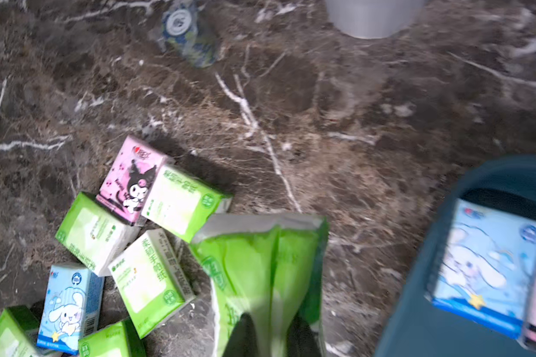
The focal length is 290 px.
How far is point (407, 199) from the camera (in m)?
0.247
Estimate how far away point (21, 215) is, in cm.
36.1
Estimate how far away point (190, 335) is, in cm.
27.5
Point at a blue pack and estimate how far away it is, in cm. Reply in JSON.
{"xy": [74, 287], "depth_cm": 28.7}
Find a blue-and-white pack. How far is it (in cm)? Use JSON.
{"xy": [483, 283], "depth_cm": 19.6}
